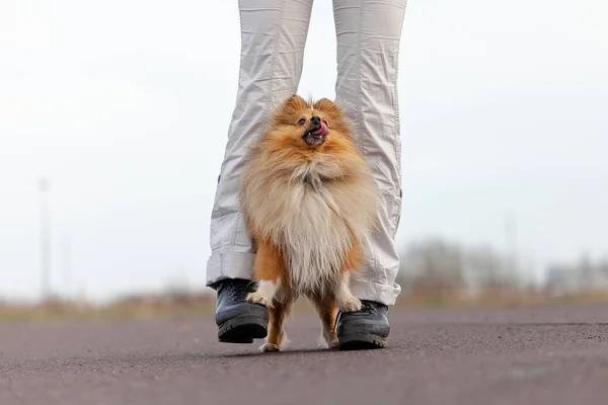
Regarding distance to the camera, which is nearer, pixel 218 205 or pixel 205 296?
pixel 218 205

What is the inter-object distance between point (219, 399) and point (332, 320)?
2.40 meters

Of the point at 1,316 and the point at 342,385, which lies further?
the point at 1,316

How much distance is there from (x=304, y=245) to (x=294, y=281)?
0.22 metres

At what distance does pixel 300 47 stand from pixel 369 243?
1.08 m

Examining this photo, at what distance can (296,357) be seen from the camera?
4.55 meters

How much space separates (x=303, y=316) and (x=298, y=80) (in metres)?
10.5

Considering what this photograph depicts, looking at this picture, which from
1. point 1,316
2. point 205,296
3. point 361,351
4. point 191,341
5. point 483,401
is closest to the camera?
point 483,401

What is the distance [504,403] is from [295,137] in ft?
8.76

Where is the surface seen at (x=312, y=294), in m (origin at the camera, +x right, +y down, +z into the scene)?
(0.04, 0.48, 5.30)

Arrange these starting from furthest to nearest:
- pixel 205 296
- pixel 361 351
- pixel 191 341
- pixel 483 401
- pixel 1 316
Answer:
pixel 205 296 → pixel 1 316 → pixel 191 341 → pixel 361 351 → pixel 483 401

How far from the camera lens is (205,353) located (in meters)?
5.70

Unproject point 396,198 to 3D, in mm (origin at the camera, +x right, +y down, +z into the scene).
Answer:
(501, -19, 5488)

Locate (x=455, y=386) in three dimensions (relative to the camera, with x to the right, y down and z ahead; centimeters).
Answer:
(45, 55, 303)

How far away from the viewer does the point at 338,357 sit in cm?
431

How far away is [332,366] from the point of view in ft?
12.5

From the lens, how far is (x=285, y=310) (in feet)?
18.0

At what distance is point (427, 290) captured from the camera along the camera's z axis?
24844 mm

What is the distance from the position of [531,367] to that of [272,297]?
187cm

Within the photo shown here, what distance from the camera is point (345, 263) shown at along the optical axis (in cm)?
509

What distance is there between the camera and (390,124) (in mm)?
5367

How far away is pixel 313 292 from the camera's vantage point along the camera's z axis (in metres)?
5.26
